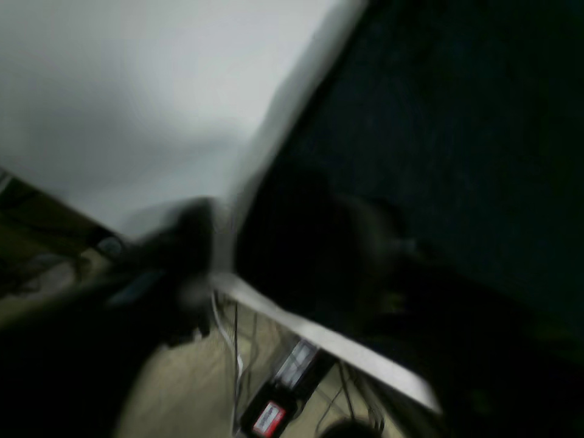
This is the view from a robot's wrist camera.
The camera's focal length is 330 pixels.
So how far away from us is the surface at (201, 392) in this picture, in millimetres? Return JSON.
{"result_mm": 869}
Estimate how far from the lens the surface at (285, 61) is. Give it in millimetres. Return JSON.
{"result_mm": 126}
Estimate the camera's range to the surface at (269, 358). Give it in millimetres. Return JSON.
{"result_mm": 906}
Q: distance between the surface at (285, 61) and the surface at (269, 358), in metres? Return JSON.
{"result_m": 0.900}
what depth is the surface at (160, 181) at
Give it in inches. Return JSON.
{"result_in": 4.8}
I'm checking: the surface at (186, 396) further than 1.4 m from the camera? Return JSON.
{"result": false}
